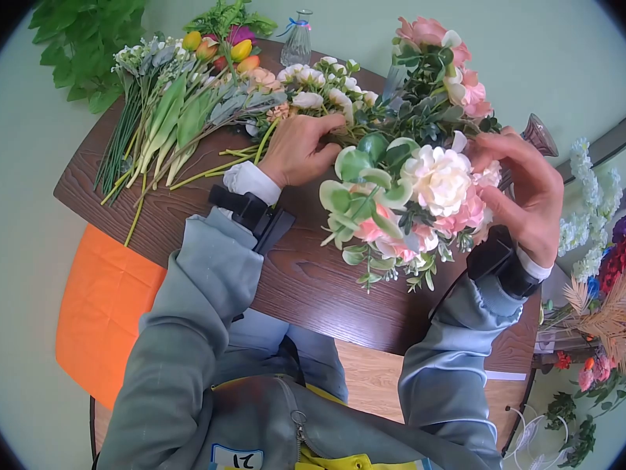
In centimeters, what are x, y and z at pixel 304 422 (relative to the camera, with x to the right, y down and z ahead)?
(-1.0, 20.0, 20.0)

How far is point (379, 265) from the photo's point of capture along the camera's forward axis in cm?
19.2

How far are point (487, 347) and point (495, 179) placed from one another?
0.723ft

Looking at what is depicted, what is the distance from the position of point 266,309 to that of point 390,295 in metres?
0.180

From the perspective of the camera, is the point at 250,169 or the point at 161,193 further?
the point at 161,193

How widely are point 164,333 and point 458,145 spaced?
309 mm

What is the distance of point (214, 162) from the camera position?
1.119 feet

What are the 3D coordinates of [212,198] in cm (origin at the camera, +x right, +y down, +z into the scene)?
(-11.2, -4.1, 25.1)

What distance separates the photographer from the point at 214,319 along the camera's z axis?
0.237 m

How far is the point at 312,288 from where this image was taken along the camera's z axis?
321 millimetres

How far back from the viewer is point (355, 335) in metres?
0.313

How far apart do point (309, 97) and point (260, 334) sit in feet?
1.408

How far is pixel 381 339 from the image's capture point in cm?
31.8

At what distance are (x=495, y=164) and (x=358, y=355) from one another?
1068 millimetres

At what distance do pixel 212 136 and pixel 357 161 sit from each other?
0.308 m

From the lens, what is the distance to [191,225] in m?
0.241

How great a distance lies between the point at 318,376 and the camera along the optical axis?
1.386ft

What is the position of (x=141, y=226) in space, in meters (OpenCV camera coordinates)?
(-0.258, -0.015, 0.293)

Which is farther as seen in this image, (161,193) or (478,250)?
(161,193)

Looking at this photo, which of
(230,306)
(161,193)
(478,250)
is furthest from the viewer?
(161,193)

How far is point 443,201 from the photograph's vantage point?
11.9 cm

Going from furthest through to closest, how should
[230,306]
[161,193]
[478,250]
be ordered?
[161,193], [230,306], [478,250]
